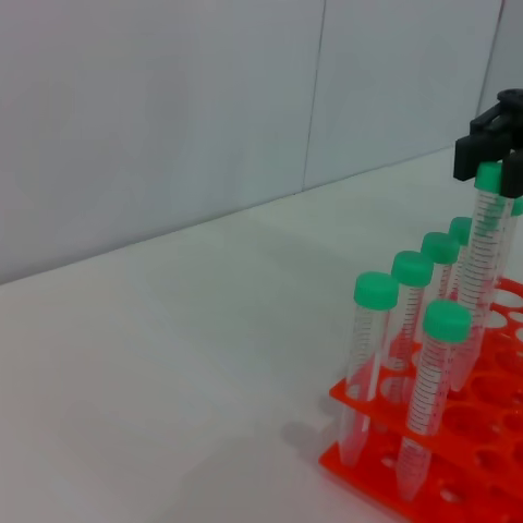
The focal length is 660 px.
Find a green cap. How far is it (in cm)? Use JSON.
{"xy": [447, 318], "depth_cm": 29.5}
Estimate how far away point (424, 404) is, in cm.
31.9
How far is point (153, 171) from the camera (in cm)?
57.0
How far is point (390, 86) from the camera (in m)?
0.806
